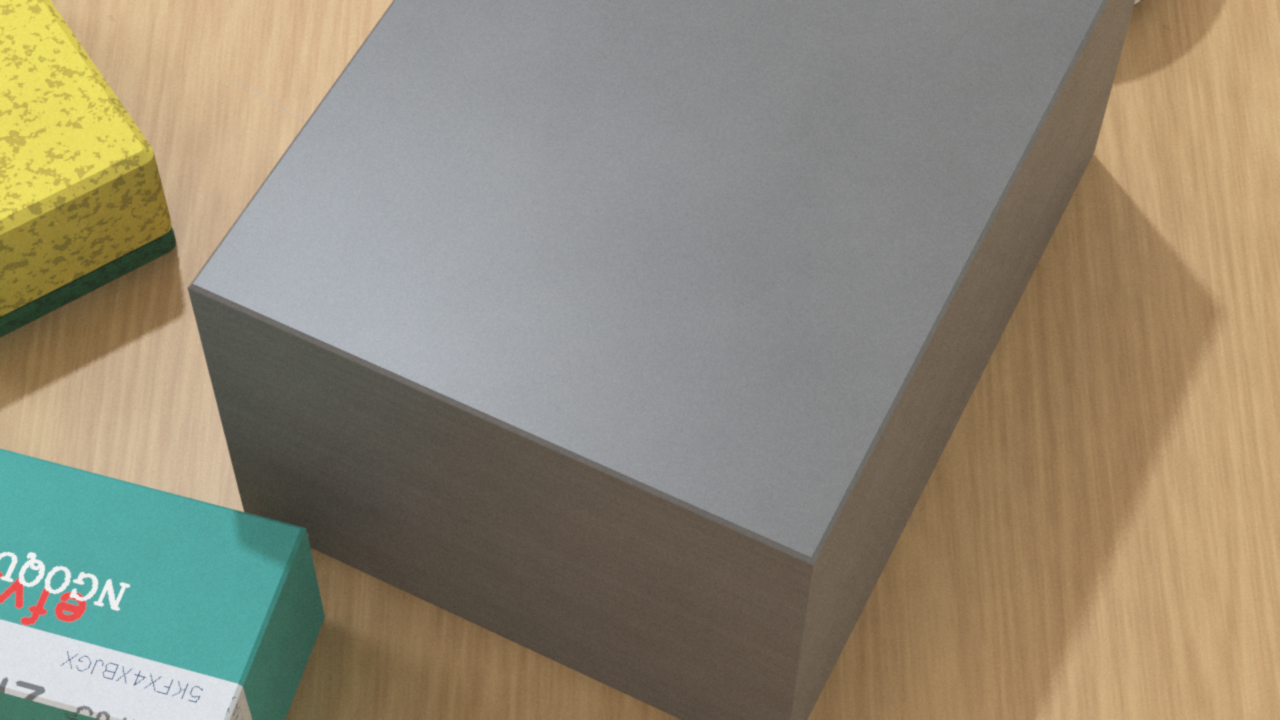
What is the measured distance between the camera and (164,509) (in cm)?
49.0

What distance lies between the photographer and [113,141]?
541 millimetres

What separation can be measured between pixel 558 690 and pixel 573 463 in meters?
0.086

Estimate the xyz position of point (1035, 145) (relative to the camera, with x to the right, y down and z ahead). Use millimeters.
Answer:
(75, -40, 483)

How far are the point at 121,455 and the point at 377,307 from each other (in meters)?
0.110

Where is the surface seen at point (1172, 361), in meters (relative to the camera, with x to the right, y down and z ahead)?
(0.116, 0.000, 0.558)

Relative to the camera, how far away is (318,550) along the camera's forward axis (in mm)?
529

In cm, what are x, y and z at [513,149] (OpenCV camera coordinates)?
(-2.4, -3.9, 47.6)

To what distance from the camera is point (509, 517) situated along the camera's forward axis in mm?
473

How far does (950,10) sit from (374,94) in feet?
0.368

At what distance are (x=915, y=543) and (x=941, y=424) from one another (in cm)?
2.8

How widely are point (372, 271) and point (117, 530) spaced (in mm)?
75

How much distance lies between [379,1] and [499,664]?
0.176 meters

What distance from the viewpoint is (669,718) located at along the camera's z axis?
512 millimetres

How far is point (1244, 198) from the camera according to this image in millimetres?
581

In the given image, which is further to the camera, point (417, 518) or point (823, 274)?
point (417, 518)

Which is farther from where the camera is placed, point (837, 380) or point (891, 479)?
point (891, 479)

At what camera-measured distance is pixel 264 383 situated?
47.7cm

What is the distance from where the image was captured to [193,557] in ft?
1.591

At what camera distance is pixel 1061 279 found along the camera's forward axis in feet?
1.865

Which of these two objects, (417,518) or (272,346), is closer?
(272,346)
